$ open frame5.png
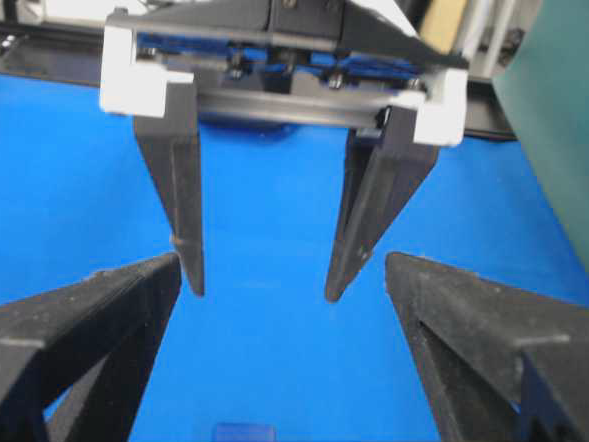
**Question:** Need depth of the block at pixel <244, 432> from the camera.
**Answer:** 400 millimetres.

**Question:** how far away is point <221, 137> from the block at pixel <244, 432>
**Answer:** 411 millimetres.

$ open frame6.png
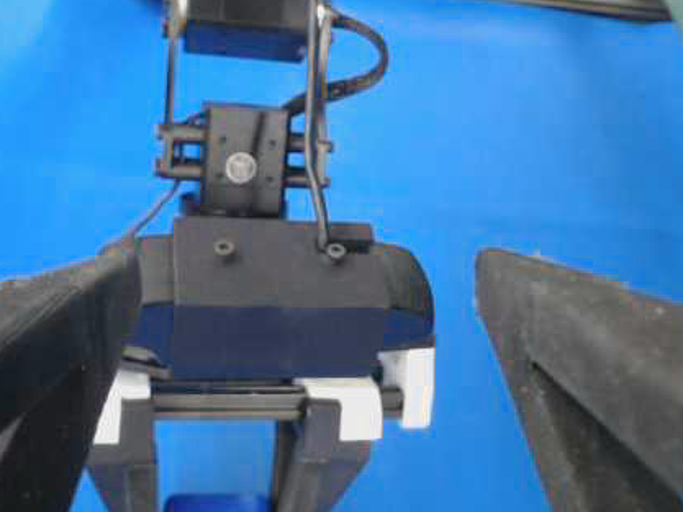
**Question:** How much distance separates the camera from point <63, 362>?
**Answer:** 124 millimetres.

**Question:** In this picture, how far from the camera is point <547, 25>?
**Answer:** 787 millimetres.

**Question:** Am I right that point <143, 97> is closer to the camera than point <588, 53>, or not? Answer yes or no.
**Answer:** Yes.

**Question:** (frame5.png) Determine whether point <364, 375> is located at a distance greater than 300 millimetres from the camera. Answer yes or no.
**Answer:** Yes.

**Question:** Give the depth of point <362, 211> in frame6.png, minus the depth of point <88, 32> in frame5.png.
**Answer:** -253 millimetres.

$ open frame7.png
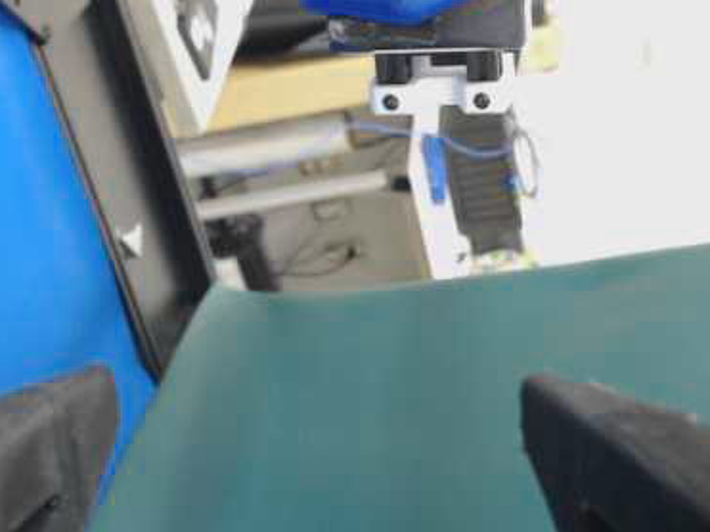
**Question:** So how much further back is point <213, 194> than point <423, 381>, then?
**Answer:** 1664 millimetres.

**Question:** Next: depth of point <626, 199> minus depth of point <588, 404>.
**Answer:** 2446 millimetres.

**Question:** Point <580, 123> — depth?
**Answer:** 2540 millimetres.

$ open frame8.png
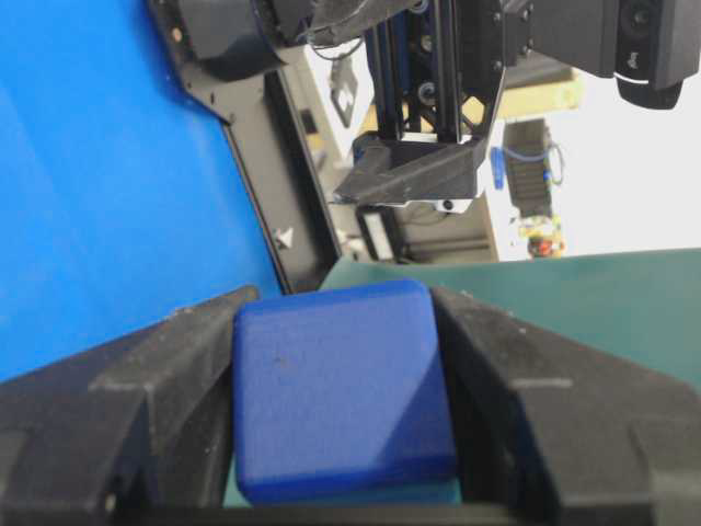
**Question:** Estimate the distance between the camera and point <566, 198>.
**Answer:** 2376 millimetres.

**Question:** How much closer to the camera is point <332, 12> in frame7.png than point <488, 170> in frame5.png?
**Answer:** 456 millimetres.

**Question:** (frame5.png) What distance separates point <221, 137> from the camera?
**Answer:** 740 millimetres.

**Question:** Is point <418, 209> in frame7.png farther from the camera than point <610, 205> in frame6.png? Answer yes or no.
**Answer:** Yes.

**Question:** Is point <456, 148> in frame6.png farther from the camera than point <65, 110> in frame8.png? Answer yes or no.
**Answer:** Yes.

